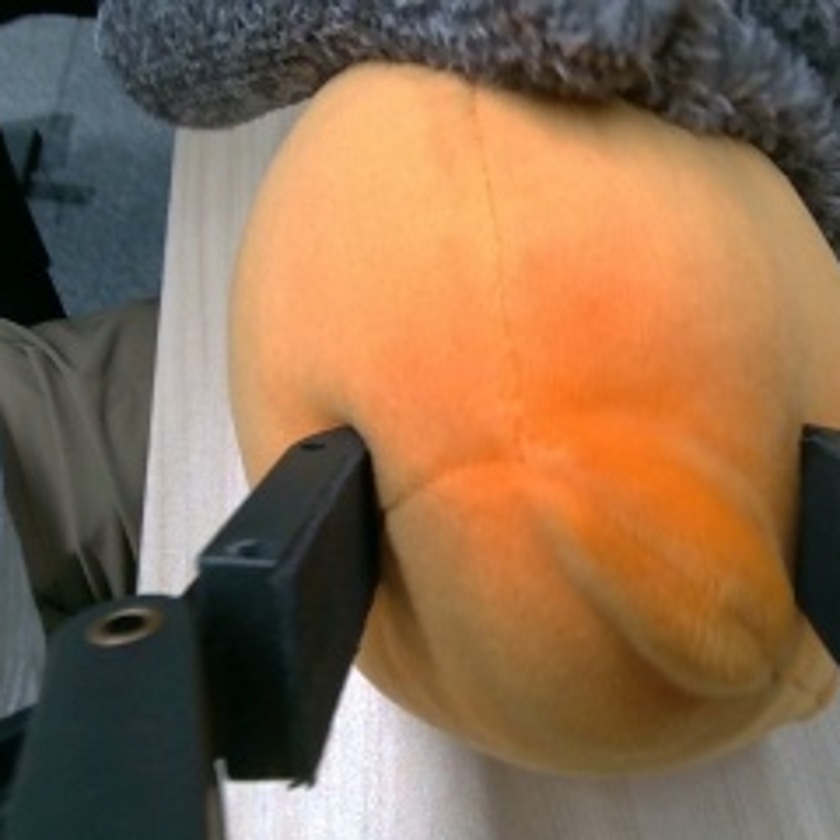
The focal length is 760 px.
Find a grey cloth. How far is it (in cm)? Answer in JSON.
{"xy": [764, 71], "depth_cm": 11.5}
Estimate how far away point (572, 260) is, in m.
0.083
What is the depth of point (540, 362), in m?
0.082
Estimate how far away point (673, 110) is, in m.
0.114
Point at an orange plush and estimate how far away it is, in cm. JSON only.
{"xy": [544, 299], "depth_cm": 8.2}
